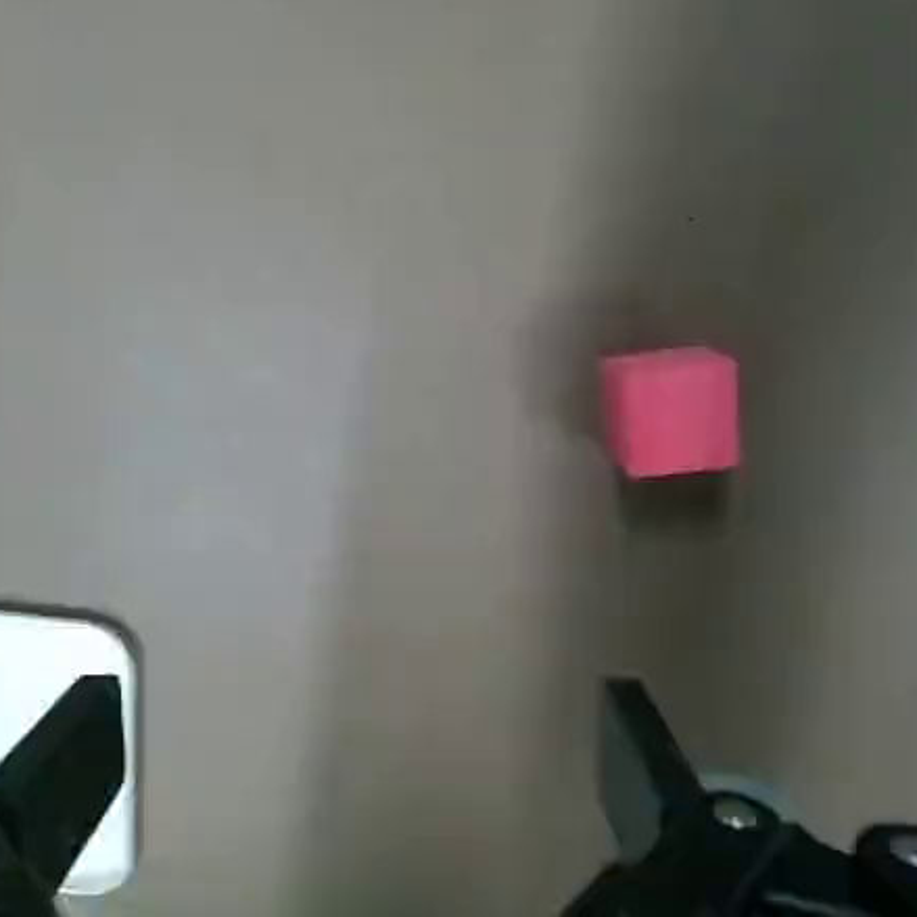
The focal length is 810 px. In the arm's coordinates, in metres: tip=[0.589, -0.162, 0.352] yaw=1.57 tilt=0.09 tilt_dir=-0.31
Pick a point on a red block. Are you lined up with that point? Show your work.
Red block: at (671, 400)
Where the gripper would land: (420, 389)
Error right in the image ≈ 0.136 m
Error up in the image ≈ 0.005 m
Image right, in the arm's axes = (cos(yaw), sin(yaw)) = (cos(1.57), sin(1.57)) = (0.001, 1.000)
Image up, in the arm's axes = (-sin(yaw), cos(yaw)) = (-1.000, 0.001)
Move = error right × image right + error up × image up = 0.136 × (0.001, 1.000) + 0.005 × (-1.000, 0.001) = (-0.005, 0.136) m
Goal = tip + move = (0.589, -0.162) + (-0.005, 0.136) = (0.584, -0.026) m
Length of the move = √((-0.005)² + 0.136²) = 0.136 m
Lined up (within 0.02 m)? 0.136 ≥ 0.02, so no
